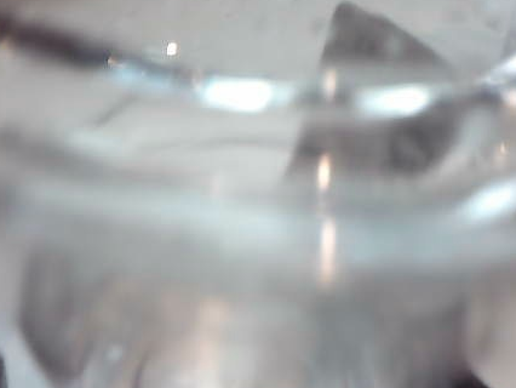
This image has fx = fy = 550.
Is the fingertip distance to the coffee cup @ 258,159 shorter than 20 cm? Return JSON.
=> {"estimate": true}
